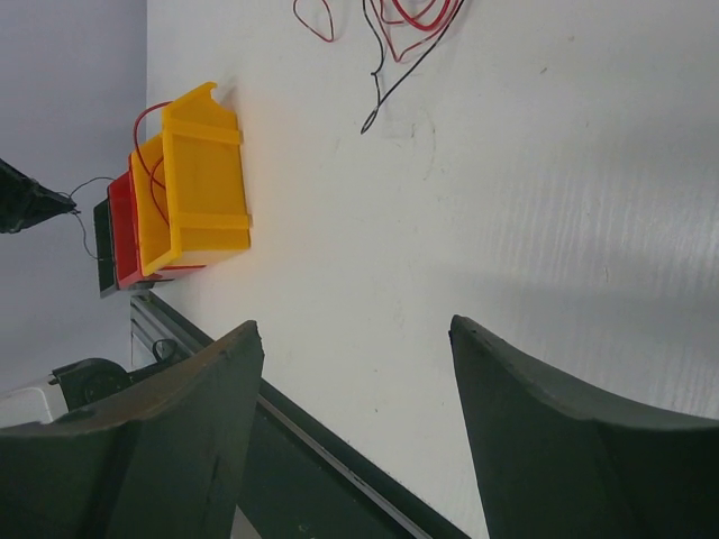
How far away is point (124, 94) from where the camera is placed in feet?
2.424

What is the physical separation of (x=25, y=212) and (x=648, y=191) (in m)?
0.626

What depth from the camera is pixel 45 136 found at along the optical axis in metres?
0.681

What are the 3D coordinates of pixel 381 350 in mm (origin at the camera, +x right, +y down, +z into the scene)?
(14, 52, 305)

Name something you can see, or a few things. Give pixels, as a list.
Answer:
- black bin (105, 246)

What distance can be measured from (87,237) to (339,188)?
0.619 m

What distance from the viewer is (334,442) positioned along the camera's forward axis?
0.353 metres

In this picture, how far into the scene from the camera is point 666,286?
0.572 ft

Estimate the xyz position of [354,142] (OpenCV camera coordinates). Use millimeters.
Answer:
(-5, -96, 316)

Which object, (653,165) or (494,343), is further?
(653,165)

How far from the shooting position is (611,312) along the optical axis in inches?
7.49

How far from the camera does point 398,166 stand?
11.20 inches

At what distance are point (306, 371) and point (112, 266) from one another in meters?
0.398

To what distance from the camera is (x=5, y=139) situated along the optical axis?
0.651 metres

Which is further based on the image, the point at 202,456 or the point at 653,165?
the point at 653,165

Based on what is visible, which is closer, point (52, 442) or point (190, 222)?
point (52, 442)

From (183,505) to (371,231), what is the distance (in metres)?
0.239

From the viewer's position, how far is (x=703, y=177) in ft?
0.538
